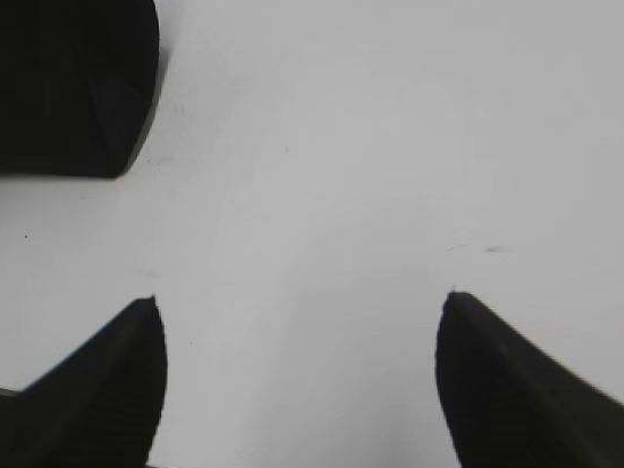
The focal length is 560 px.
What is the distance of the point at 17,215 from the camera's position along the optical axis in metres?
0.382

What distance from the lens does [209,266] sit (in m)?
0.368

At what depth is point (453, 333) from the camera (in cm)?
11.1

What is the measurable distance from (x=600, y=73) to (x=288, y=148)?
27.4 cm

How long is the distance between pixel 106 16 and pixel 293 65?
0.516 feet

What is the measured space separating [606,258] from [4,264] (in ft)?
1.301

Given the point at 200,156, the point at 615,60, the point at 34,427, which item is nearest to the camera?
the point at 34,427

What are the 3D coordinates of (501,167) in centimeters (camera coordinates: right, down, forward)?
(14.1, -4.9, 41.9)

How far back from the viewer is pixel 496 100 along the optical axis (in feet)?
1.487

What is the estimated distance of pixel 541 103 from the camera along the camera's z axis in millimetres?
453

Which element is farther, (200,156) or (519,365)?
(200,156)

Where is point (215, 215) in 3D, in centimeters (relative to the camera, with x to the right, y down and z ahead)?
(-6.7, -1.3, 38.8)

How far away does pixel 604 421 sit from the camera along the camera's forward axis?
0.075m

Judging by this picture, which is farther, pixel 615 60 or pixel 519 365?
pixel 615 60

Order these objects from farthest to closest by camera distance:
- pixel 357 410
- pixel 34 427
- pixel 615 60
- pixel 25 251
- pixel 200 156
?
pixel 615 60 > pixel 200 156 > pixel 25 251 > pixel 357 410 > pixel 34 427

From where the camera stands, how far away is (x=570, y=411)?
77 millimetres

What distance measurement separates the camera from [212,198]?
395mm

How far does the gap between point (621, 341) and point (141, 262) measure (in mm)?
307

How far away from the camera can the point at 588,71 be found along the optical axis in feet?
1.552

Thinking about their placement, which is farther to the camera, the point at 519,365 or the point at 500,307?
the point at 500,307

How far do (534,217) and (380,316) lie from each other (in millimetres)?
136

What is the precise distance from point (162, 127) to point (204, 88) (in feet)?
0.162

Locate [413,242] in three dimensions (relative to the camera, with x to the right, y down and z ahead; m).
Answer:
(0.069, 0.005, 0.384)
